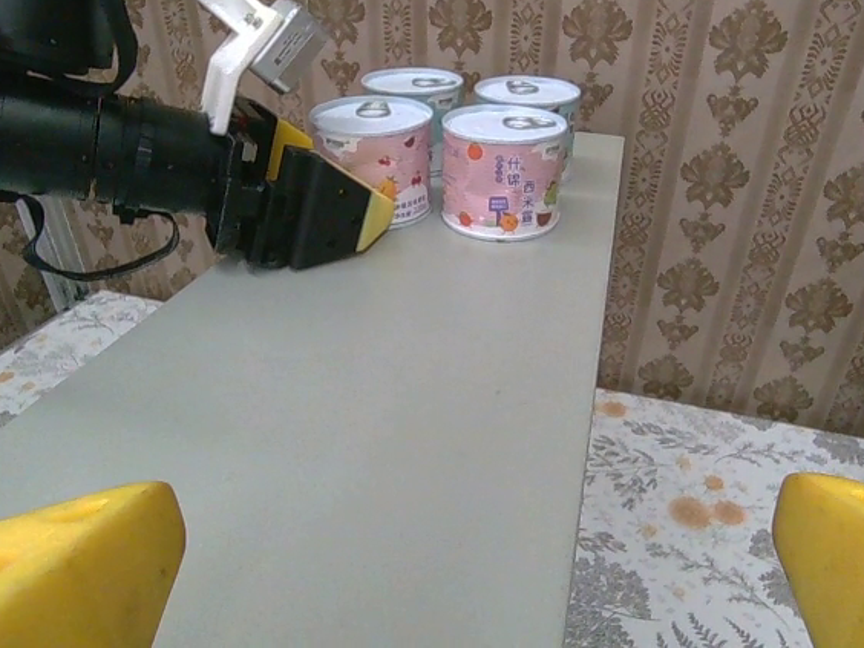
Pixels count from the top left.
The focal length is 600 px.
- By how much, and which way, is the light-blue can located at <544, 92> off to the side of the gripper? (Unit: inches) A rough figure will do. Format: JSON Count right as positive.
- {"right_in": 2}
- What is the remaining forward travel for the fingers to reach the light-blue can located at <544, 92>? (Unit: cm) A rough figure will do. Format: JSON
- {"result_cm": 37}
